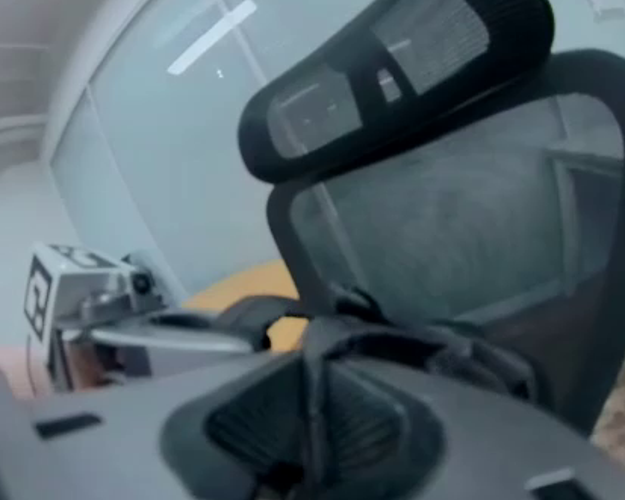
Input: please estimate depth for point x=374, y=267
Output: The camera is 33.4 cm from point x=374, y=267.
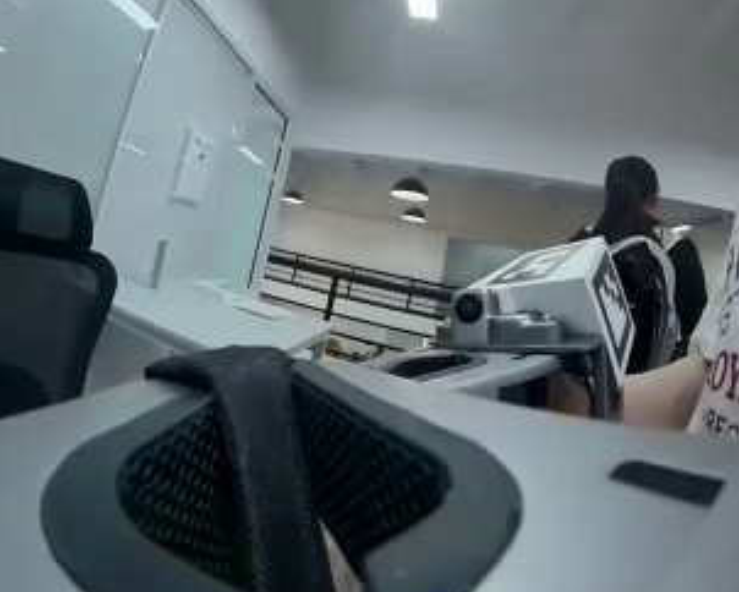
Input: please estimate depth for point x=507, y=170
Output: The camera is 323.2 cm from point x=507, y=170.
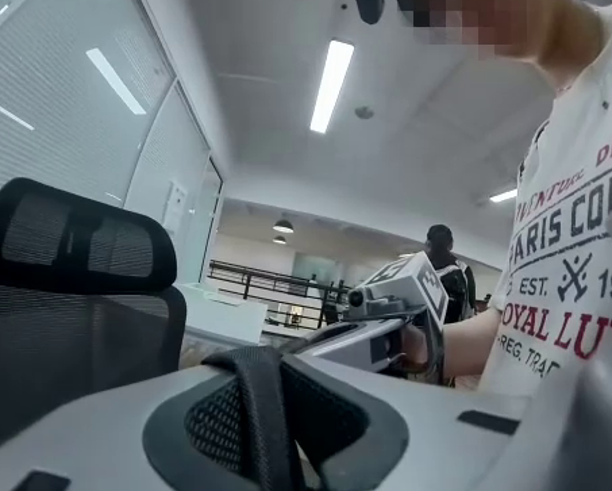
Input: please estimate depth for point x=170, y=168
Output: The camera is 143.4 cm from point x=170, y=168.
